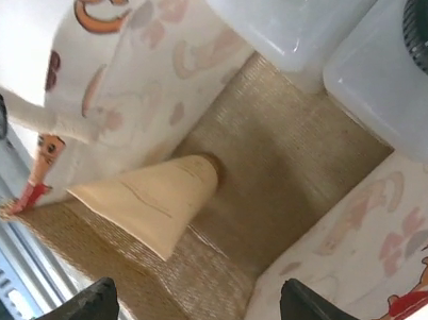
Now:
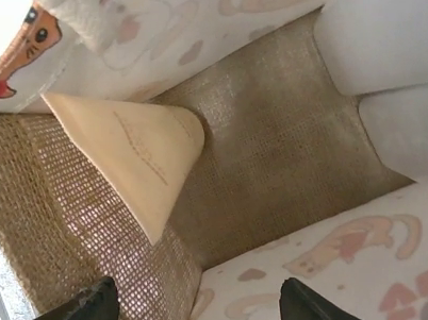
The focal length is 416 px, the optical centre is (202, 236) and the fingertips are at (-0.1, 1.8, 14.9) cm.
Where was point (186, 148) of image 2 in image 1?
[191, 185]
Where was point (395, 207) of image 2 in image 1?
[386, 169]
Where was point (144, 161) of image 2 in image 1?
[150, 206]
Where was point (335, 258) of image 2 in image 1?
[349, 229]
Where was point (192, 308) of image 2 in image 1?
[245, 307]
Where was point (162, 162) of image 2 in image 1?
[166, 202]
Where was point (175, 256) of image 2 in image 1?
[215, 270]
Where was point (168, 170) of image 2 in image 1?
[172, 207]
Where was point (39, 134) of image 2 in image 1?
[79, 208]
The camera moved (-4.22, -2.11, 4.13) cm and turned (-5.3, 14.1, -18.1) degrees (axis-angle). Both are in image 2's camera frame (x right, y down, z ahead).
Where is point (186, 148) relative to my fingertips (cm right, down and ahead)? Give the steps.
In image 1: (191, 185)
Lens distortion: small
With the camera's turn undone = (191, 185) rotated by (5.3, -14.1, 18.1) degrees = (110, 126)
Shift in x = 110 - 186 = -76 px
Pixels from centre = 110 - 202 = -92 px
Depth = (focal length * move right - pixels from centre * move ahead) / shift = (416 * (-4.22) - (-92) * 4.13) / (-76) = (-1755.52 - (-379.96)) / (-76) = -1375.56 / (-76) = 18.1 cm
Right of the camera = (x - centre x) * depth / focal length = (186 - 202) * 18.1 / 416 = -0.7 cm
Down from the camera = (y - centre y) * depth / focal length = (148 - 236) * 18.1 / 416 = -3.8 cm
From the fingertips = (right, down, depth) - fingertips = (-0.7, -3.8, 18.1) - (-0.1, 1.8, 14.9) = (-0.6, -5.6, 3.2) cm
Between the fingers? no
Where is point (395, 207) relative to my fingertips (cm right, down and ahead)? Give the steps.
In image 1: (386, 169)
Lens distortion: small
With the camera's turn undone = (386, 169) rotated by (5.3, -14.1, 18.1) degrees = (293, 178)
Shift in x = 293 - 395 = -102 px
Pixels from centre = 293 - 202 = 91 px
Depth = (focal length * move right - pixels from centre * move ahead) / shift = (416 * (-4.22) - 91 * 4.13) / (-102) = (-1755.52 - 375.83) / (-102) = -2131.35 / (-102) = 20.9 cm
Right of the camera = (x - centre x) * depth / focal length = (395 - 202) * 20.9 / 416 = 9.7 cm
Down from the camera = (y - centre y) * depth / focal length = (207 - 236) * 20.9 / 416 = -1.5 cm
From the fingertips = (right, down, depth) - fingertips = (9.7, -1.5, 20.9) - (-0.1, 1.8, 14.9) = (9.8, -3.3, 6.0) cm
Between the fingers? no
